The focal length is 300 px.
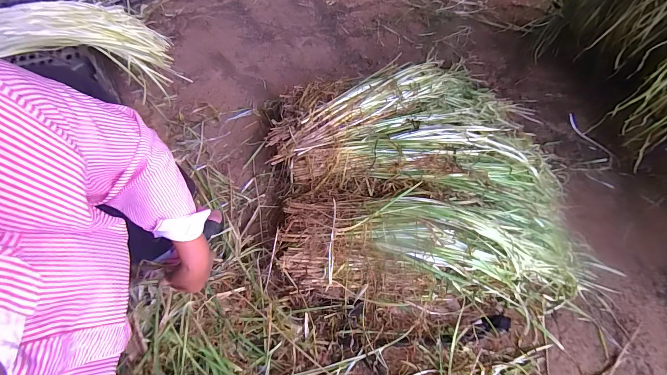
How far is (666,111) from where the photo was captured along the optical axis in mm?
687

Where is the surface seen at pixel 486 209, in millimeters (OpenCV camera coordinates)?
(338, 49, 669)

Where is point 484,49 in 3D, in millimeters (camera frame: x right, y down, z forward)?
(576, -525, 1154)

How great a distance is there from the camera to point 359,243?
2.143 ft

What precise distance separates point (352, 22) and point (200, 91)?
0.704 m

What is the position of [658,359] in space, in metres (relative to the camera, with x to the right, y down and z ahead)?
(0.634, 0.336, 0.592)

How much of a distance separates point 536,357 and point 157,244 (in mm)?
773

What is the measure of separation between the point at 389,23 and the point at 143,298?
50.23 inches

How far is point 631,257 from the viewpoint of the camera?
69.6 cm

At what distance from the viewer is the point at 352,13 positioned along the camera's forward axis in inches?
52.13

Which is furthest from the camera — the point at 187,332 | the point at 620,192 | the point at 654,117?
the point at 620,192

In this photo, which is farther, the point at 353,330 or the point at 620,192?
the point at 620,192

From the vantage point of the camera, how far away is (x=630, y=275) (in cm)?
67.5

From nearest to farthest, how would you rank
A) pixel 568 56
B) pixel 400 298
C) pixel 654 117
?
pixel 400 298, pixel 654 117, pixel 568 56

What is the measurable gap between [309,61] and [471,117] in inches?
25.14

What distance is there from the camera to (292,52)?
3.826ft

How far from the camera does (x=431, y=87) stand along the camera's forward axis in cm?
83.6

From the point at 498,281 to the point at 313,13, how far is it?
1259 mm

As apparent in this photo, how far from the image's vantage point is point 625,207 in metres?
0.770

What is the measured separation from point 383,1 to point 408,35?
0.894 ft

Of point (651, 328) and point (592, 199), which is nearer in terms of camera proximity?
point (651, 328)

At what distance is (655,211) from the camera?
0.752 m

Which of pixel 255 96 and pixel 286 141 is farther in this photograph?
pixel 255 96
